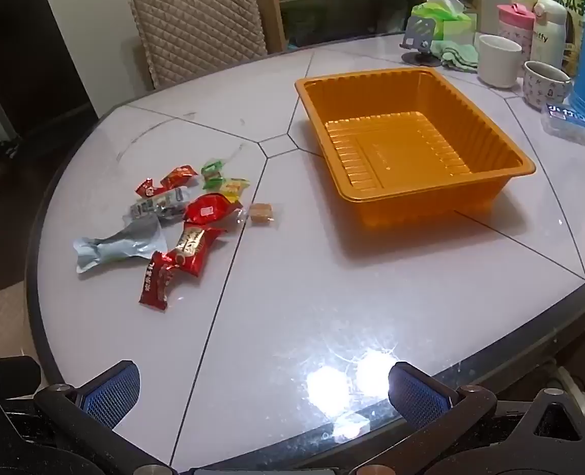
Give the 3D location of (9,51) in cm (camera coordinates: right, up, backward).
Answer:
(-215.9, 154.8, -211.5)

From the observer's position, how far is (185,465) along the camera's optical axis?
24.8 cm

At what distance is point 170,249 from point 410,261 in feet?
0.839

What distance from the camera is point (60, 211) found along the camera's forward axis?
0.496 m

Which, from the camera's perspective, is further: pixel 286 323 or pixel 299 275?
pixel 299 275

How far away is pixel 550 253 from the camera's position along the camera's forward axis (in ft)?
1.126

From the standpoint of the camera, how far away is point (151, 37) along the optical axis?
1134 millimetres

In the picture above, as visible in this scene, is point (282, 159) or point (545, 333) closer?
point (545, 333)

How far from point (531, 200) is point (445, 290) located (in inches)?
7.52

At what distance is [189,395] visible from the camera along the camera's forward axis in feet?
0.951

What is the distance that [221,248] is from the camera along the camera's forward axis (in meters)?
0.399

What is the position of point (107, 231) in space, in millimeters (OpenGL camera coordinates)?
(-236, 11, -446)

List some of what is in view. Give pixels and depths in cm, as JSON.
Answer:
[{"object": "silvery pouch", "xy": [120, 244], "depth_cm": 39.1}, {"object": "small brown cube", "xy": [260, 213], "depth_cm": 41.0}, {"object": "tissue pack", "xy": [448, 16], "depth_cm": 69.3}, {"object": "orange plastic tray", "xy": [407, 146], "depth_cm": 48.3}, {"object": "phone stand", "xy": [420, 41], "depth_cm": 65.2}, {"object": "pale table", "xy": [316, 287], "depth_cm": 35.1}]

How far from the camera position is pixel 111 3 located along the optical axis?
46.09 inches

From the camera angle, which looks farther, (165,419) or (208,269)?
(208,269)

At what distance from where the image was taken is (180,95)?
27.56 inches

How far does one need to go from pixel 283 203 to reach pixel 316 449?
27.0 cm

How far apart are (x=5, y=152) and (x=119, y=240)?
2.916 meters
